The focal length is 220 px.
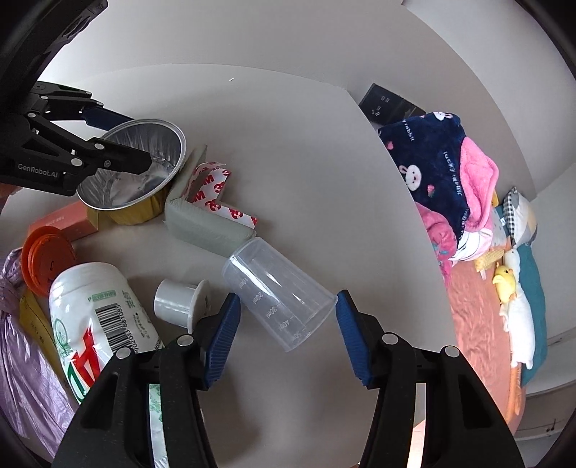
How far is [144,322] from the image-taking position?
0.089 metres

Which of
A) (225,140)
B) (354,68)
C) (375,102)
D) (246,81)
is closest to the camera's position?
(225,140)

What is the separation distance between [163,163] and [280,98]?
18.5 centimetres

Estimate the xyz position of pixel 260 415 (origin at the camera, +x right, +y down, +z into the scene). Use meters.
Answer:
(-0.017, 0.106, 0.104)

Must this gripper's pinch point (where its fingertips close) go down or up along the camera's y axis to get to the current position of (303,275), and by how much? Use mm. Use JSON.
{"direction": "up", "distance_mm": 19}

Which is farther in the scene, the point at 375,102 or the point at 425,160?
the point at 375,102

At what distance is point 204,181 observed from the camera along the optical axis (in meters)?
0.135

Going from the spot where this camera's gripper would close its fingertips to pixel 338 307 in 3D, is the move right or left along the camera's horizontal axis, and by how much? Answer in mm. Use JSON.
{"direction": "right", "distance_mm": 26}

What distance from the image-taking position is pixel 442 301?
0.189 metres

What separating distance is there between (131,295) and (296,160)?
0.174 meters

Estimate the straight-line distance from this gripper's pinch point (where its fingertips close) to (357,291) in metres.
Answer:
0.061

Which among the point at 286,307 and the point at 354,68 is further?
the point at 354,68

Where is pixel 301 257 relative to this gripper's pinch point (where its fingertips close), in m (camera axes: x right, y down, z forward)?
(0.008, -0.026, 0.029)

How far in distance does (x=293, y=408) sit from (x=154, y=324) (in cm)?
10.1

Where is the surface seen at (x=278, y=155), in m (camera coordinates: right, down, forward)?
(-0.009, -0.081, 0.196)

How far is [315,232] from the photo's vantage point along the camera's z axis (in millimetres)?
172

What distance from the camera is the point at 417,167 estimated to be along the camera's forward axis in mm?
333

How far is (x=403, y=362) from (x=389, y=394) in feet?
0.055

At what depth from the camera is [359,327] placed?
8.6 cm

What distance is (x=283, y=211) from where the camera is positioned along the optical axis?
0.561ft

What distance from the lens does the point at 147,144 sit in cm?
13.2

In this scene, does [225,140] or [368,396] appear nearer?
[368,396]

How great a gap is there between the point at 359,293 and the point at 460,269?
817 mm

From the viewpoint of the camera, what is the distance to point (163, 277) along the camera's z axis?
122mm

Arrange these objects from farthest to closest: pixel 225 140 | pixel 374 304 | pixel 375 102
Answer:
pixel 375 102 → pixel 225 140 → pixel 374 304

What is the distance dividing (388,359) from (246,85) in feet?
1.055

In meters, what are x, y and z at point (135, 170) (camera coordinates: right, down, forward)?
(-0.107, -0.051, 0.122)
